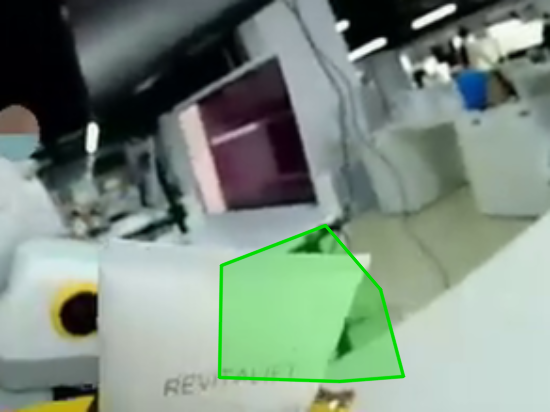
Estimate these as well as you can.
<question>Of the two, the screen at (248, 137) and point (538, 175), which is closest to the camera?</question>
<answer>The screen at (248, 137), I think.</answer>
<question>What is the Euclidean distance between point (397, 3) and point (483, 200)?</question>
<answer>Estimated: 2.62 m.</answer>
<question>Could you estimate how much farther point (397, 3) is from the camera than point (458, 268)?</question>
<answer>Point (397, 3) sits 1.95 m further back.</answer>
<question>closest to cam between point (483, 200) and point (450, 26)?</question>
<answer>Point (483, 200) sits closer.</answer>
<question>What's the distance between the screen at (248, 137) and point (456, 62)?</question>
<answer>It comes to 4.17 m.</answer>
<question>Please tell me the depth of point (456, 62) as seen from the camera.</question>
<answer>Point (456, 62) sits about 4.14 m away.</answer>
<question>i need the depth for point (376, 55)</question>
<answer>Its depth is about 4.38 m.</answer>
